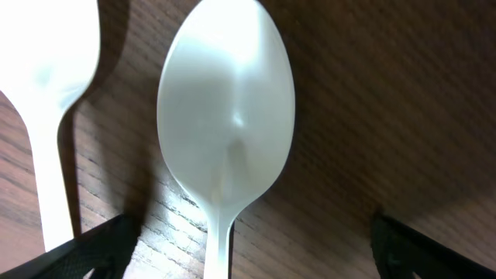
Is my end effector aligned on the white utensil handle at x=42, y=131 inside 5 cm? Nope
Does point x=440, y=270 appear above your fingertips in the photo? Nope
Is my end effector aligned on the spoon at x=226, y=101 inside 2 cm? Nope
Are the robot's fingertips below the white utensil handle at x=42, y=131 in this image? Yep
